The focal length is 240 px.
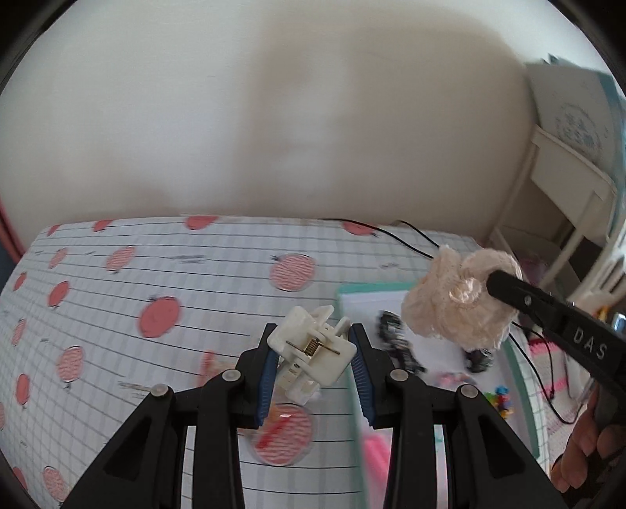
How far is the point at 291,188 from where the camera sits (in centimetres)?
42.9

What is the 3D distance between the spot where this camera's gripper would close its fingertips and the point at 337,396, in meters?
0.168

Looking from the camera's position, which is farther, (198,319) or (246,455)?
(198,319)

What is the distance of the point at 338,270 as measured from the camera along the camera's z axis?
402 millimetres

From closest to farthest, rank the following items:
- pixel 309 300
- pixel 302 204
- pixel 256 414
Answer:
pixel 256 414, pixel 309 300, pixel 302 204

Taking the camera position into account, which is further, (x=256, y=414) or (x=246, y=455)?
(x=246, y=455)

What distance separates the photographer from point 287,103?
32.7 centimetres

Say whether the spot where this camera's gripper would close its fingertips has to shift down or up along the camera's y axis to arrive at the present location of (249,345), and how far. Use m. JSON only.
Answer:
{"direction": "down", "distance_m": 0.068}

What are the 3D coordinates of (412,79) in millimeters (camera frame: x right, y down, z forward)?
(163, -302, 282)

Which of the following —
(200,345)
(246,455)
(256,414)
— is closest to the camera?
(256,414)

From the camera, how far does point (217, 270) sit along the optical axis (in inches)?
13.95

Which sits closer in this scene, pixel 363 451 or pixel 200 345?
pixel 363 451

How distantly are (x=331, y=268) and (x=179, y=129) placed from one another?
0.398 m

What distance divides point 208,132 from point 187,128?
0.049 metres

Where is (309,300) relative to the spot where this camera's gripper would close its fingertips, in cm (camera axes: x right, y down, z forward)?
(-0.5, 1.9, 21.8)

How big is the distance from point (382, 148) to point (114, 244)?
1.733 ft

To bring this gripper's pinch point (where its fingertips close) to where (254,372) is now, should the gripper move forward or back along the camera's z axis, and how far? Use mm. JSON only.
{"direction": "back", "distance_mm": 52}

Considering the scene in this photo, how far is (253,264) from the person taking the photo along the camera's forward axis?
14.88 inches

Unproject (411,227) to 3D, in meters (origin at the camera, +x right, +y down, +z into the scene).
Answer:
(0.206, -0.075, 0.469)

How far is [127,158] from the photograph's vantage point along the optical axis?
0.394 metres

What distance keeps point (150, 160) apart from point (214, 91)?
21.5 centimetres

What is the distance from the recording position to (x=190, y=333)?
27.1cm

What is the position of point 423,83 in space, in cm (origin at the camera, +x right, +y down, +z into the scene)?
(18.4, -30.1, 28.6)

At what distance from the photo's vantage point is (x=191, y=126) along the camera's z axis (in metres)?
0.358

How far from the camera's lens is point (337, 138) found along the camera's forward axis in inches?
14.23

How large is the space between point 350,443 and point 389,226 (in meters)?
0.401

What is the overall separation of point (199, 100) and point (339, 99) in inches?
9.88
